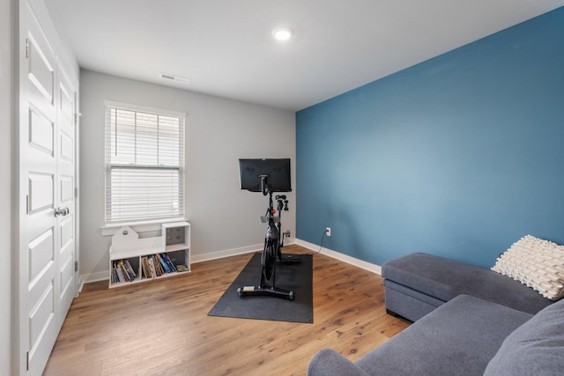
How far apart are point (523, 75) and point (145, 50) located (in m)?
3.47

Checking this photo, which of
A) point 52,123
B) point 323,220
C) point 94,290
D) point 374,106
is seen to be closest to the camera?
point 52,123

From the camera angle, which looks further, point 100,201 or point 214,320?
point 100,201

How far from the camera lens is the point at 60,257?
186cm

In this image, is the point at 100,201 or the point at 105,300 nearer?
the point at 105,300

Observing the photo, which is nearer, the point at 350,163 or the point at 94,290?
the point at 94,290

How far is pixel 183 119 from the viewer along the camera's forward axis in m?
3.43

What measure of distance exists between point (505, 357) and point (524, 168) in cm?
204

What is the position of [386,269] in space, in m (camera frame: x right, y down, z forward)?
(0.95, 0.75, 2.16)

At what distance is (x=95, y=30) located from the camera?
209 cm

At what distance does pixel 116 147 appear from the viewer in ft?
9.89

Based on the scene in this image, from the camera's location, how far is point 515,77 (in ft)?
6.69

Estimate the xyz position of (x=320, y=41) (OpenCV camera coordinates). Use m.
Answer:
(0.37, -1.40, 2.26)

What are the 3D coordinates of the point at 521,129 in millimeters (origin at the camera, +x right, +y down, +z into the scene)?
(2028, -493, 2012)

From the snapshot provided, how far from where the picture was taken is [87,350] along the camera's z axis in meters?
1.71

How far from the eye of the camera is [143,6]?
1808mm

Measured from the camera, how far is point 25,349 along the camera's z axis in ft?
3.98

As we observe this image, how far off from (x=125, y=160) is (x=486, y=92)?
405cm

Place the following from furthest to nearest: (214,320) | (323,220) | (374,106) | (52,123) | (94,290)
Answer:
(323,220), (374,106), (94,290), (214,320), (52,123)

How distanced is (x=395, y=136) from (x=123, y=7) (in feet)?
9.67

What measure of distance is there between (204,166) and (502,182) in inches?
137

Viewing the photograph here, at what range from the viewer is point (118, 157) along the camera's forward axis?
3027 mm

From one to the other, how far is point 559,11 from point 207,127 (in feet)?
12.3
